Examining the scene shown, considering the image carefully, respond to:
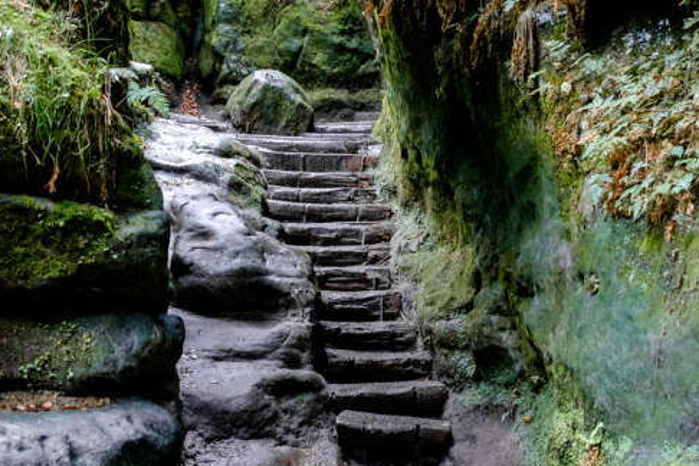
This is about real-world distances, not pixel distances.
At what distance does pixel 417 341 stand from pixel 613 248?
3.47 metres

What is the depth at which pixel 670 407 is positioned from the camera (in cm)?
306

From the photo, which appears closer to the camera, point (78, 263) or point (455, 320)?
point (78, 263)

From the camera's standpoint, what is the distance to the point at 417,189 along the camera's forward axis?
8581 mm

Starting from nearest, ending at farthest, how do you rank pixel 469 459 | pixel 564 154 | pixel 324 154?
1. pixel 564 154
2. pixel 469 459
3. pixel 324 154

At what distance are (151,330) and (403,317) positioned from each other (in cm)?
436

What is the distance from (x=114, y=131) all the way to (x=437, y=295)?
14.5ft

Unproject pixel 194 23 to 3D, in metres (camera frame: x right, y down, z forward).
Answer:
(-4.36, -5.90, 16.53)

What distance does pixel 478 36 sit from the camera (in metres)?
5.36

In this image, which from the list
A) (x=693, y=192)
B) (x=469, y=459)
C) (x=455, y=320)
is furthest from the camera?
(x=455, y=320)

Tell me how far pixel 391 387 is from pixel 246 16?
40.7ft

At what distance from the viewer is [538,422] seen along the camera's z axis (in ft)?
16.1

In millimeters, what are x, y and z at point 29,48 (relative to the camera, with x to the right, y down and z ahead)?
(-1771, -1023, 3255)

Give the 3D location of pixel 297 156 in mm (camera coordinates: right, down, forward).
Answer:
(-929, -1362, 10370)

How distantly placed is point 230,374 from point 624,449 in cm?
346

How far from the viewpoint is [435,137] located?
6.89 m

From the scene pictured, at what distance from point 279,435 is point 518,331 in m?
2.42

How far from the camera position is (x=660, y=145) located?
3.43 m

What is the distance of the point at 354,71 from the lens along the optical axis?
15.4 metres

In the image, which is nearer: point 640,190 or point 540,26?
point 640,190

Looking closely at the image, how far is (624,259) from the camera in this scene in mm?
3642

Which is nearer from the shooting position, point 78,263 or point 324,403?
point 78,263

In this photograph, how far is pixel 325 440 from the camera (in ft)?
17.7
